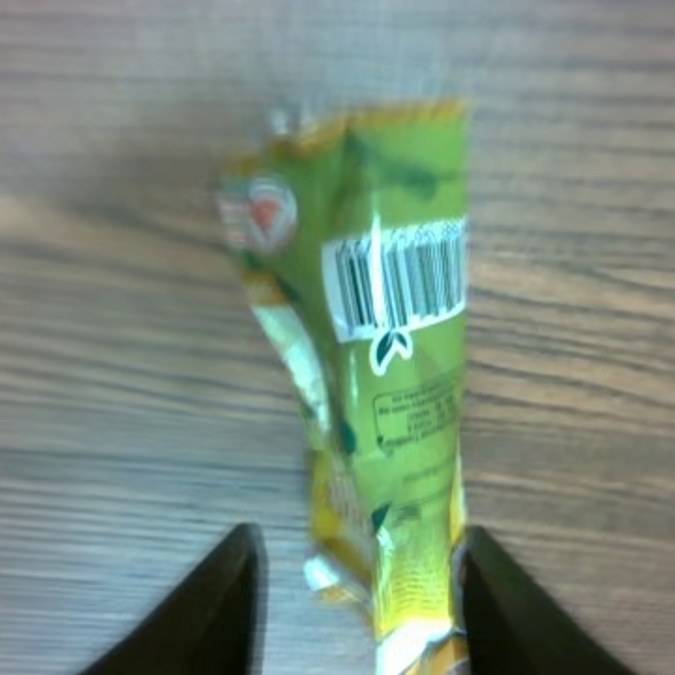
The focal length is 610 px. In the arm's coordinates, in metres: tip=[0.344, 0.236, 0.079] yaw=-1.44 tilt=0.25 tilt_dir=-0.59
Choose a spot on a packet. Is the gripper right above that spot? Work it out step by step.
Packet: at (344, 203)
Going straight down, the gripper lands at: (336, 488)
Gap right in the image ≈ 0.002 m
Gap up in the image ≈ 0.053 m
Image right, in the arm's axes = (cos(yaw), sin(yaw)) = (cos(-1.44), sin(-1.44)) = (0.130, -0.991)
Image up, in the arm's axes = (-sin(yaw), cos(yaw)) = (0.991, 0.130)
Move = gap right · image right + gap up · image up = 0.002 · (0.130, -0.991) + 0.053 · (0.991, 0.130) = (0.053, 0.005) m
Goal = tip + move = (0.344, 0.236) + (0.053, 0.005) = (0.397, 0.241) m
Distance to move = √(0.053² + 0.005²) = 0.053 m
Lined up (within 0.02 m)? 0.053 ≥ 0.02, so no
